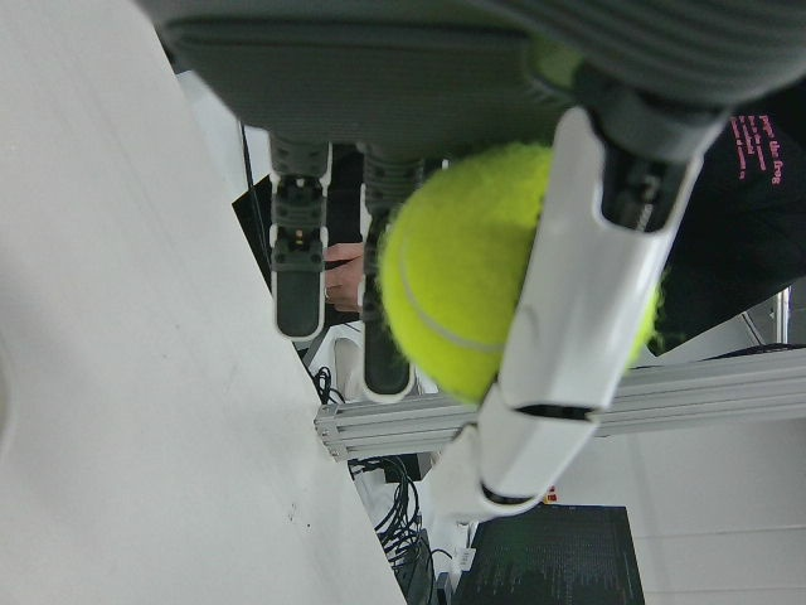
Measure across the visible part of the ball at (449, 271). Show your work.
Actual span ≈ 4.2 cm
Endpoints: (423, 372), (480, 154)
Span in pixels = √((480 − 423)² + (372 − 154)²) = 225 px
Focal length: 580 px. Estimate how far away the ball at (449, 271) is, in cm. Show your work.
Depth = focal length × actual span ÷ span in pixels = 580 × 4.2 ÷ 225 = 10.8 cm
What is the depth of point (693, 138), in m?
0.070
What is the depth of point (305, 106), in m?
0.090
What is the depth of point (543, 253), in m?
0.085
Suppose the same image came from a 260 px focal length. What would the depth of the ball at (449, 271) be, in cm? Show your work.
Depth = focal length × actual span ÷ span in pixels = 260 × 4.2 ÷ 225 = 4.9 cm
